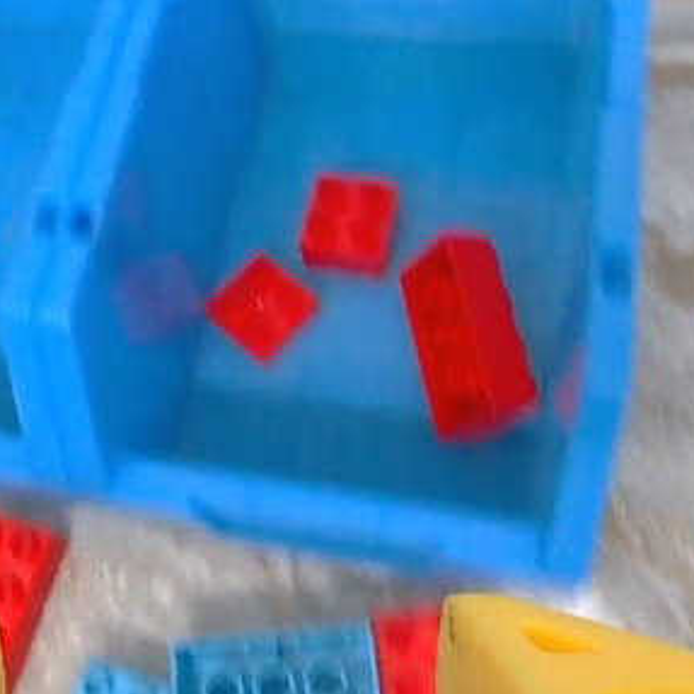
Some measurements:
Prompt: For the red lego @ (477, 373) to be deleted by the crop, which half of the frame should be trimmed off, left or right?
Response: Right

Prompt: Suppose a toy car drives from the bright blue two-compartment plastic bin @ (51, 59) straight to the photo's left side. Does it have to cross the middle of the photo?
Response: No

Prompt: After rotating the image 360 degrees, does the red lego @ (477, 373) appear to the left of the glossy red studded brick @ (262, 305)?
Response: No

Prompt: Which would more easily pass through a narrow gap, the red lego @ (477, 373) or the bright blue two-compartment plastic bin @ (51, 59)?
Response: The red lego

Prompt: When sorting by increasing size, is it an error if the bright blue two-compartment plastic bin @ (51, 59) comes later than the red lego @ (477, 373)?
Response: No

